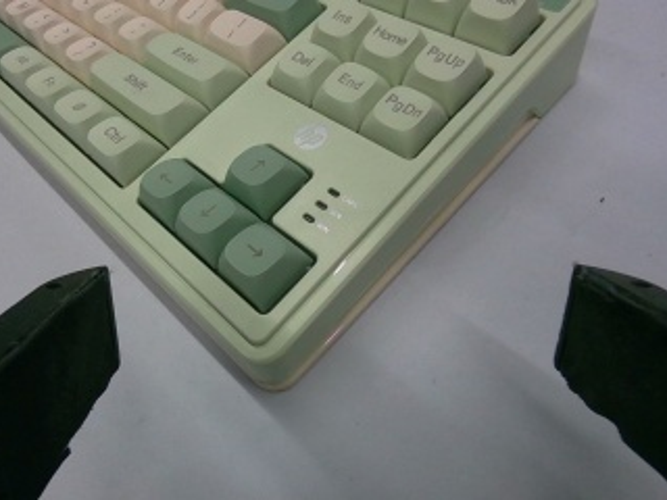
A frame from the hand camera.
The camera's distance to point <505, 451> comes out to 10.8 cm.
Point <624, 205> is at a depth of 14.0 cm.
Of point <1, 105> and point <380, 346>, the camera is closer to point <380, 346>.
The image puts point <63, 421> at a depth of 6.9 cm.
